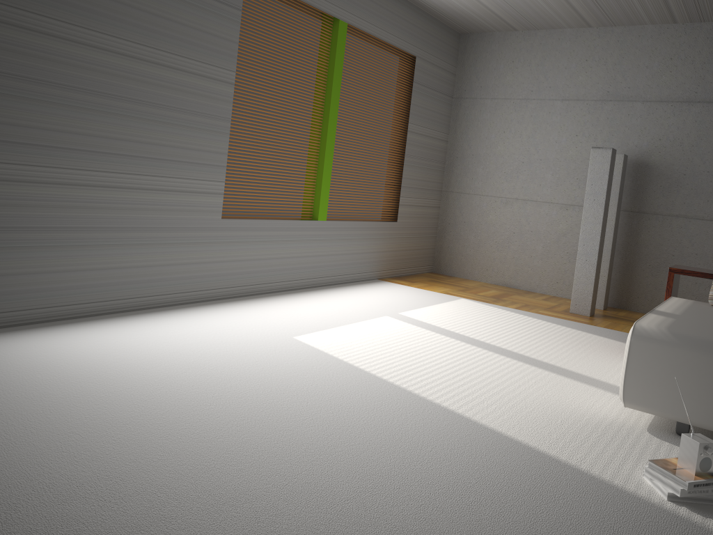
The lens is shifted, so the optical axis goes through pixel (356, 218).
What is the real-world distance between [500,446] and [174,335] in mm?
2132

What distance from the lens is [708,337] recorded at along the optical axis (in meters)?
2.99

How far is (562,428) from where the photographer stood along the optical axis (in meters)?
2.99

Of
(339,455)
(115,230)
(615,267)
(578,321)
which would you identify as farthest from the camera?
(615,267)

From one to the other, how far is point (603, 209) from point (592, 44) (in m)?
2.17

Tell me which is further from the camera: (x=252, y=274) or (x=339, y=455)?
(x=252, y=274)

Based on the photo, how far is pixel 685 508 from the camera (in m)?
2.30

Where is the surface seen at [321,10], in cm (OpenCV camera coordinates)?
(-33, -193, 574)

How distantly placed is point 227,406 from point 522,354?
233cm

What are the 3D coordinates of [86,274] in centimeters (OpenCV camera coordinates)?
(-175, 36, 400)

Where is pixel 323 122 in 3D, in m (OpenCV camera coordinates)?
(-0.32, -0.92, 5.96)

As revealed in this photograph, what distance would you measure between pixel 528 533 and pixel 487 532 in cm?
14

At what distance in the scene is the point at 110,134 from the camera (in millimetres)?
4015

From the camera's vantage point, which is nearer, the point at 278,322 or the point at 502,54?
the point at 278,322

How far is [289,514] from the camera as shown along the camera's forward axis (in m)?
1.96

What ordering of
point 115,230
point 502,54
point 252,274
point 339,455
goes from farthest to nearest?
point 502,54 → point 252,274 → point 115,230 → point 339,455

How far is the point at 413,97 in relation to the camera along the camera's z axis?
720 cm

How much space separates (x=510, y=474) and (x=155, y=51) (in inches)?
135

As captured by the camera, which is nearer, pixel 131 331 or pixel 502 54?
pixel 131 331

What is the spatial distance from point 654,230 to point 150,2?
217 inches

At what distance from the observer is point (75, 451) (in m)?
2.22

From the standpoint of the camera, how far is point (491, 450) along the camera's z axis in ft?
8.66

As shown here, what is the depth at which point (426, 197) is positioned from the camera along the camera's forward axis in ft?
25.5
